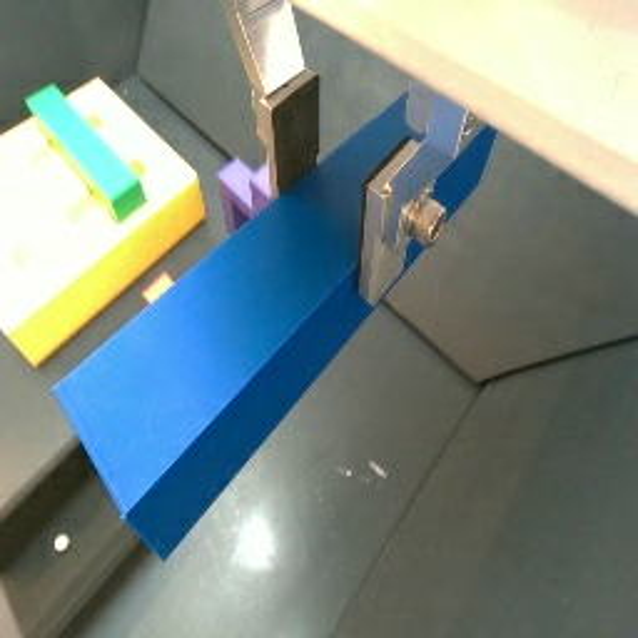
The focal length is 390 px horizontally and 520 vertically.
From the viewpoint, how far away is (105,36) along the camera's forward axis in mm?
596

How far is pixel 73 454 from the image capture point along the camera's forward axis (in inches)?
12.84

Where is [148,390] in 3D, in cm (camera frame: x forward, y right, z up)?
(10.4, -4.4, -1.4)

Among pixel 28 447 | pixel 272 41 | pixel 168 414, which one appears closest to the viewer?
pixel 168 414

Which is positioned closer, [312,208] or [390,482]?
[312,208]

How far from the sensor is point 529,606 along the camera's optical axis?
24.0 cm

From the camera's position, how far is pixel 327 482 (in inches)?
14.26

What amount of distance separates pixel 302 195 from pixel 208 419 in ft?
0.237

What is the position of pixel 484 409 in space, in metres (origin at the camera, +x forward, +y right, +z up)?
(0.374, 0.167, -0.066)

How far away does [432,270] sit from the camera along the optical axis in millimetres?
413

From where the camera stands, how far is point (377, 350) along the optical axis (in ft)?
1.390

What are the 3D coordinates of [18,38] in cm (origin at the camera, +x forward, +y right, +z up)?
(52.6, -39.9, 28.6)

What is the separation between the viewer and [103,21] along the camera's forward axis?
587 mm

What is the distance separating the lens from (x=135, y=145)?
0.484 metres

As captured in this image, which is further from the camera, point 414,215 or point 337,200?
point 337,200

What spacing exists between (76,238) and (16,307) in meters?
0.079

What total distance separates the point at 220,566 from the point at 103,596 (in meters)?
0.096

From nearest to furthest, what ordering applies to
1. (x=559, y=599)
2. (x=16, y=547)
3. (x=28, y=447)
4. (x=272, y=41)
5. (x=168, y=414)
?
(x=168, y=414)
(x=272, y=41)
(x=559, y=599)
(x=16, y=547)
(x=28, y=447)

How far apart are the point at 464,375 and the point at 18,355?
1.573ft

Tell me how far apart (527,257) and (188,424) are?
1.173ft

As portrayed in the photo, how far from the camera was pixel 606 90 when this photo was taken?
0.049 meters

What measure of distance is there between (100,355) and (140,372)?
0.044ft
